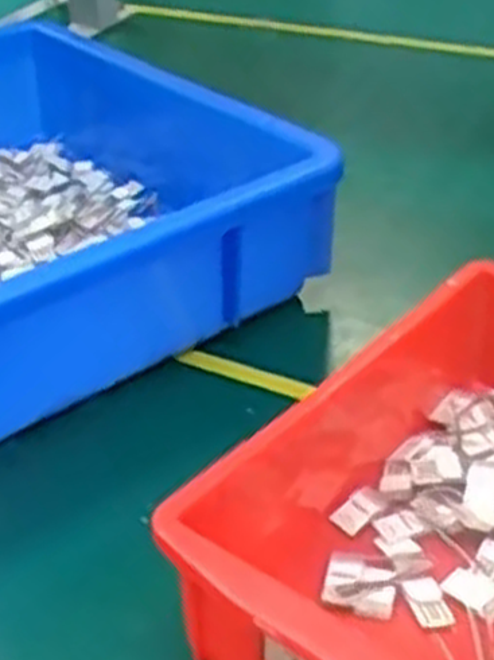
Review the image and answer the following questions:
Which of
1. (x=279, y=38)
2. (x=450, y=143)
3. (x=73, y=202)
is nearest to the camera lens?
(x=73, y=202)

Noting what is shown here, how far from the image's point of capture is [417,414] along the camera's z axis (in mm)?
420

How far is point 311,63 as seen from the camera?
77.1 cm

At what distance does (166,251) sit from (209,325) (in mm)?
58

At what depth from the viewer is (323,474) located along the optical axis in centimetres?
38.3

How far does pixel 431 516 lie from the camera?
1.244 feet

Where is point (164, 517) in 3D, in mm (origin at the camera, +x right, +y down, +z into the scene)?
(-24, 55, 314)

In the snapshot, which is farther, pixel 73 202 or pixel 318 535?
pixel 73 202

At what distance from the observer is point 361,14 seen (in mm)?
1131

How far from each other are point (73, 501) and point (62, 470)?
18mm

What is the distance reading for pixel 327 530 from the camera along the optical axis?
1.271 ft

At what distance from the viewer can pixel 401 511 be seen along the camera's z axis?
384 millimetres

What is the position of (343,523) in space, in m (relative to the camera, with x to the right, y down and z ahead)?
(0.035, 0.070, 0.392)

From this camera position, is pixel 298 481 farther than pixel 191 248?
No

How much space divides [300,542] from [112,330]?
11.6cm

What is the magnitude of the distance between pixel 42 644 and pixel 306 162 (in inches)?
8.84

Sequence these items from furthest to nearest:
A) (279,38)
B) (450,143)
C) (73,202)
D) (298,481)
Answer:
1. (279,38)
2. (450,143)
3. (73,202)
4. (298,481)

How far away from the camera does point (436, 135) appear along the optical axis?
2.054 ft

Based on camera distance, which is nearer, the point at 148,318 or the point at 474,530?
the point at 474,530

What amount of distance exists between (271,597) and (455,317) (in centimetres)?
15.1

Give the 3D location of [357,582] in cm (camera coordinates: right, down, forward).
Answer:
(3.6, 8.4, 36.2)

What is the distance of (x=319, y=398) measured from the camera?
36.0cm

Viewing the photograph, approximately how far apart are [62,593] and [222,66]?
0.514 m
